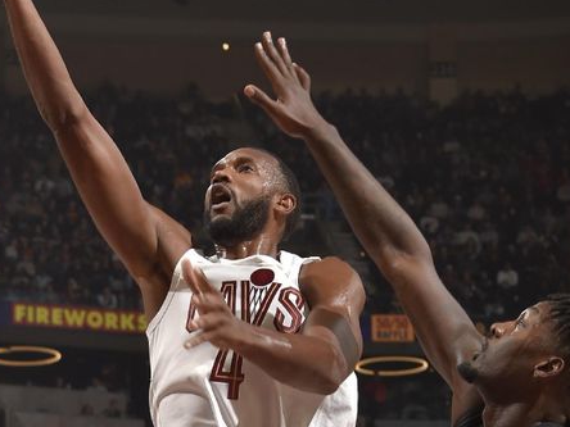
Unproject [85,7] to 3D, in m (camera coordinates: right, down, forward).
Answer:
(-3.60, -3.73, 25.55)

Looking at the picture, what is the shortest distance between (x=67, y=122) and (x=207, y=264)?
1.92ft

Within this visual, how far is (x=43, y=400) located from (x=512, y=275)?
24.4ft

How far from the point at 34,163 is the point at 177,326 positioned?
64.7 ft

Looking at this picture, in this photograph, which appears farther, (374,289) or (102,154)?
(374,289)

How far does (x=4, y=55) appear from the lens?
2495 cm

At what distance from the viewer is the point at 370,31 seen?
26286 millimetres

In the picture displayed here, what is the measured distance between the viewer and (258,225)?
14.1 ft

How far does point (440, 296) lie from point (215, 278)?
2.14 ft

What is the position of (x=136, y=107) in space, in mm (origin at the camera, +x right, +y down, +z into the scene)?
(-2573, -1850, 24637)

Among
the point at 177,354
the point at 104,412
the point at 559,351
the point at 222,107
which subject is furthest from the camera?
the point at 222,107

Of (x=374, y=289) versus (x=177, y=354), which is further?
(x=374, y=289)

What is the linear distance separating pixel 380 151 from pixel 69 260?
5575 millimetres

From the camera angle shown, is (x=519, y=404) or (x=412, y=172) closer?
(x=519, y=404)

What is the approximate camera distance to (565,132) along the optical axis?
2473cm

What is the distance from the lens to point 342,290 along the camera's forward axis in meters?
4.12

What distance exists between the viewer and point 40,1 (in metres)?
25.1

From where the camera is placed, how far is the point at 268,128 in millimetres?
24876

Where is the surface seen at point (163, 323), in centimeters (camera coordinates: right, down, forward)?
(-35, 32, 413)

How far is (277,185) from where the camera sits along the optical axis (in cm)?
437

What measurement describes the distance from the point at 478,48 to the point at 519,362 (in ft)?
76.6

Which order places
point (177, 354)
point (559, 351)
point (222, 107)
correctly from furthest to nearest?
point (222, 107)
point (177, 354)
point (559, 351)

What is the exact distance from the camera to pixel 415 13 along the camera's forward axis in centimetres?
2637
